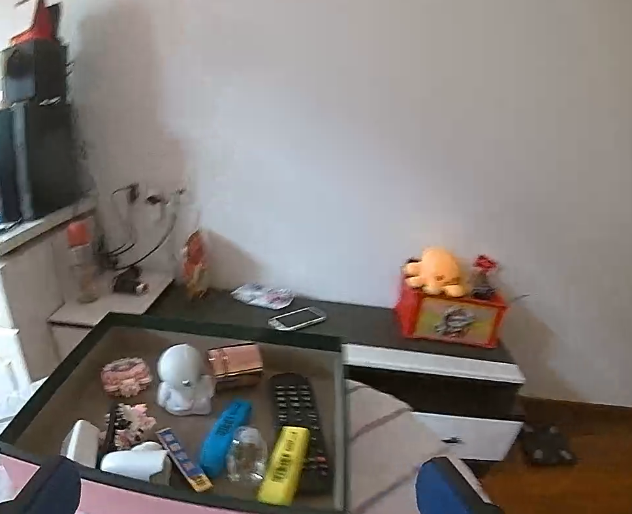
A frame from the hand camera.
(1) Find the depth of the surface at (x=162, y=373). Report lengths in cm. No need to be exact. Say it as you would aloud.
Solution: thirty-three centimetres
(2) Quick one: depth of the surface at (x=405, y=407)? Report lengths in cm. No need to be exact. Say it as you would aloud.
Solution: forty-one centimetres
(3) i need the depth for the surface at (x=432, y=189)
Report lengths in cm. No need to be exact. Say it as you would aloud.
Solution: one hundred twenty-seven centimetres
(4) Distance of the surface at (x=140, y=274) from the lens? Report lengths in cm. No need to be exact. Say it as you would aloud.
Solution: one hundred thirty centimetres
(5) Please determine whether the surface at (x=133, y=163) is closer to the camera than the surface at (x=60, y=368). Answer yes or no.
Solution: no
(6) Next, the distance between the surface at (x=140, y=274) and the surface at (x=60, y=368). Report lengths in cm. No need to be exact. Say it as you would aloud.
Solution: one hundred five centimetres
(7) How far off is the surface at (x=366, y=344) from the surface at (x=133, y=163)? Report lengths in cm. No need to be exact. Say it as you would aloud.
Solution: ninety-five centimetres
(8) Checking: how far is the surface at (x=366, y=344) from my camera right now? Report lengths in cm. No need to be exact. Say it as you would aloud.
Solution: one hundred thirteen centimetres
